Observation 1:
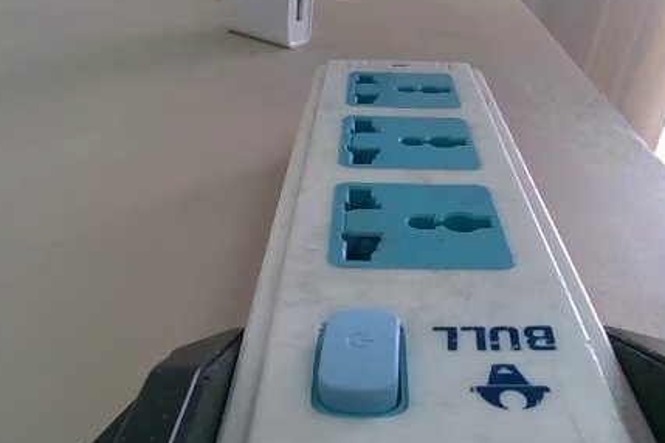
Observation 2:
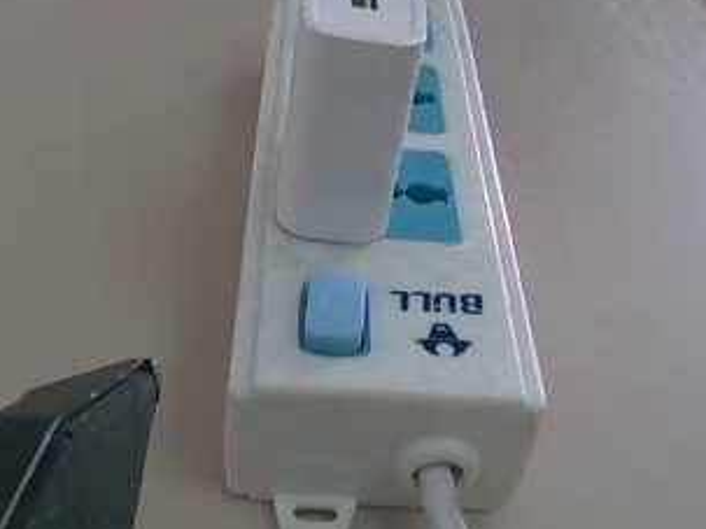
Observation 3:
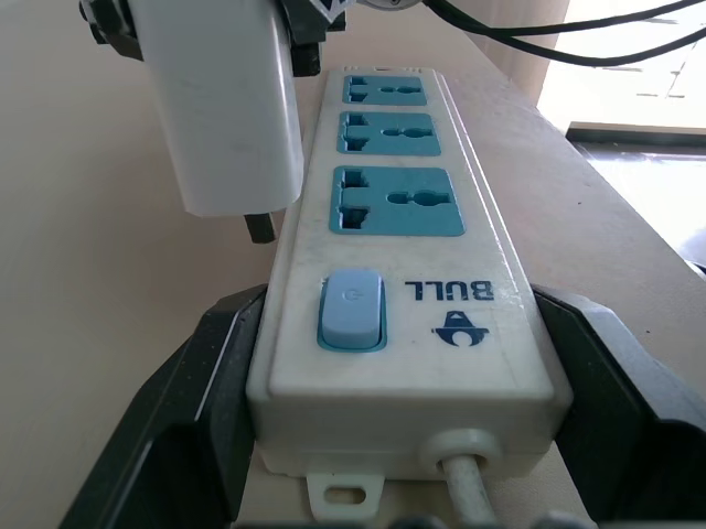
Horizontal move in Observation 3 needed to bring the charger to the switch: right.
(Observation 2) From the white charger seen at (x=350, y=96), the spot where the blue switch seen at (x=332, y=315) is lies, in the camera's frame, 0.3cm to the left, 3.8cm down and 0.3cm forward.
